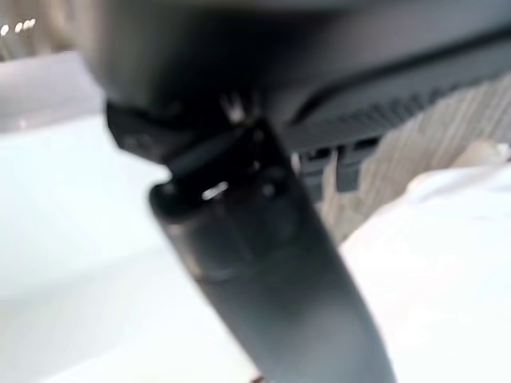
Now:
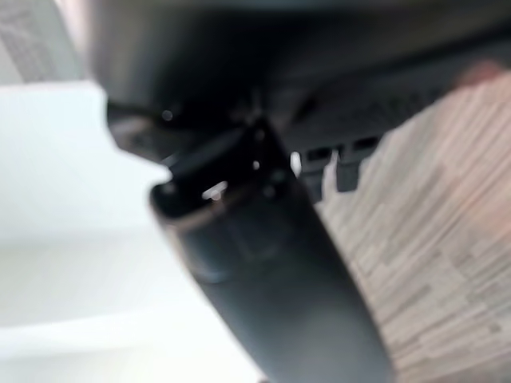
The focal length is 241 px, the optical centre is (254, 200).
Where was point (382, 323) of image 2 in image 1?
hidden
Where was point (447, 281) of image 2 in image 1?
[357, 208]
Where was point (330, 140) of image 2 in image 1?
on the gripper
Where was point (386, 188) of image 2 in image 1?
hidden
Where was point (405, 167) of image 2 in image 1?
hidden
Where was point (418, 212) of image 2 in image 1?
hidden
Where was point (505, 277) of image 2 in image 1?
[387, 187]
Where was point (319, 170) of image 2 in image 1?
on the gripper
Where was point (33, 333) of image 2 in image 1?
out of view
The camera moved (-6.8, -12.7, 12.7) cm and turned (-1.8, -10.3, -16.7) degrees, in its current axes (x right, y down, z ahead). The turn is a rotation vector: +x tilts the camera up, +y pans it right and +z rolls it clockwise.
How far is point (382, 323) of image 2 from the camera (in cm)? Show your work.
Match in image 1: hidden, so can't triangulate
Depth by eye: about 123.5 cm
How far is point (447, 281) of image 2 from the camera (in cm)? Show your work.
Match in image 1: (357, 208)
Lens distortion: small
With the camera's turn undone = (357, 208) rotated by (1.8, 10.3, 16.7) degrees = (406, 240)
Disparity in x = 406 - 447 = -41 px
Pixels from centre = 406 - 254 = 152 px
Depth = (focal length * move right - pixels from centre * move ahead) / disparity = (241 * (-6.8) - 152 * 12.7) / (-41) = (-1638.8 - 1930.4) / (-41) = -3569.2 / (-41) = 87.1 cm
